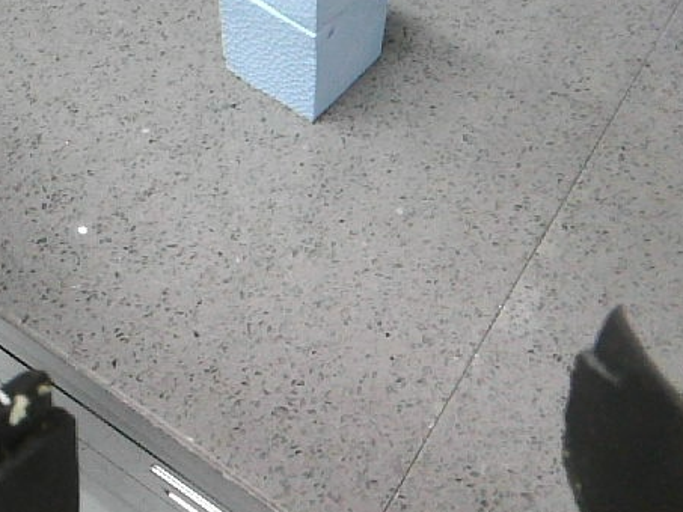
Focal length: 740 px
Prompt: Need depth of the spot at (92, 377) from the camera. Measure in centimetres.
Response: 30.2

Prompt: Depth reading at the spot at (189, 56) in centimetres?
Response: 39.4

Prompt: Estimate the camera's range to the spot at (564, 356). Measure in centimetres.
Response: 32.1

Prompt: What's the straight distance from the spot at (18, 161) over to the spot at (555, 23) in centimetres?
Response: 29.9

Prompt: If I drew a straight line from the spot at (189, 56) to the spot at (264, 42), how long would it be in centimetres?
Response: 6.1

Prompt: Estimate the camera's range to the spot at (18, 161). Measure in centimetres.
Response: 35.2

Prompt: The spot at (555, 23): less than 80 cm from camera? True or false?
Response: True

Prompt: the depth at the spot at (223, 70) in centimetres?
Response: 39.0

